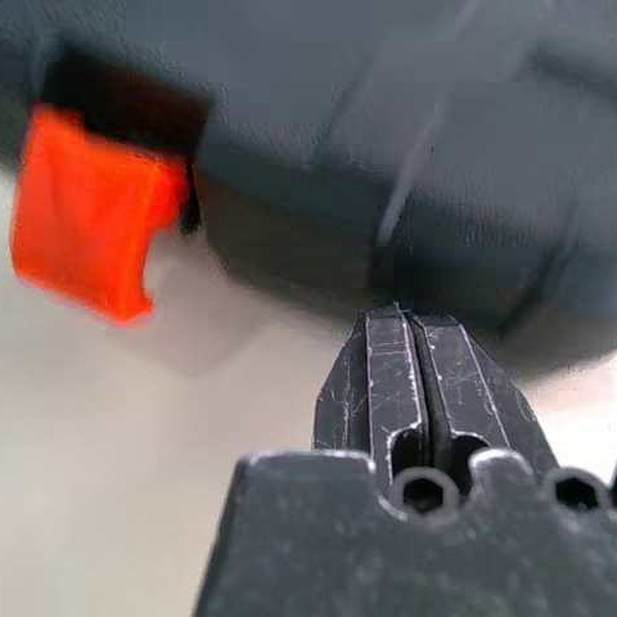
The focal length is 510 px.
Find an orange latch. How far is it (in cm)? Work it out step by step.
Pixel: (97, 196)
Edges: (18, 192), (154, 236)
Size in the image = sqrt((154 - 18)^2 + (236 - 192)^2) = 143 px
Physical size: about 2.7 cm
Distance from the camera = focal length * physical size / size in the image = 510 * 2.7 / 143 = 9.6 cm
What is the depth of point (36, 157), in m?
0.096
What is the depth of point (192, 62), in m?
0.098
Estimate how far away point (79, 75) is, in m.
0.102
